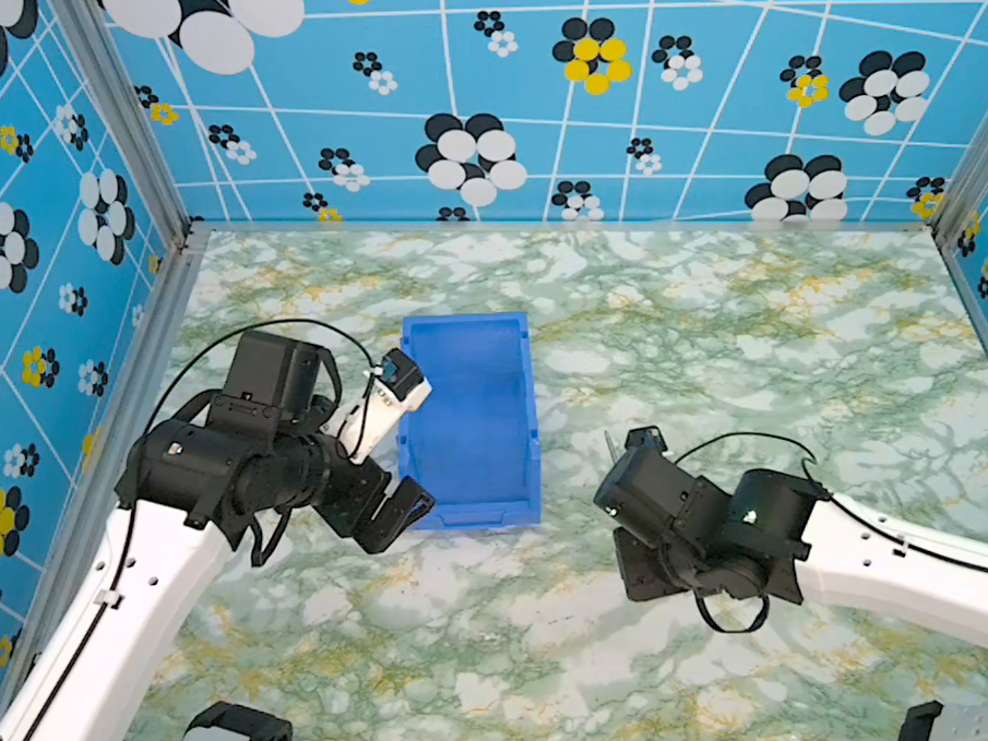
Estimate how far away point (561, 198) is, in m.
1.238
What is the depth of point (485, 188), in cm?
122.0
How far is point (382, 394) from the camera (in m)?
0.652
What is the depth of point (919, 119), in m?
1.114
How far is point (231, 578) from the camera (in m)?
0.892
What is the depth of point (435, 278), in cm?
116.2
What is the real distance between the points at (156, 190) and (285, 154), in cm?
20.0
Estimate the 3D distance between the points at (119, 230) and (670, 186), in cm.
79.6
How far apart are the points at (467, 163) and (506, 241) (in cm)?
13.0
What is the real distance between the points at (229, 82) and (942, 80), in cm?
94.9
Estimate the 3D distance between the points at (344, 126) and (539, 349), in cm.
41.8
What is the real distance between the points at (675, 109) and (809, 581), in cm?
73.4
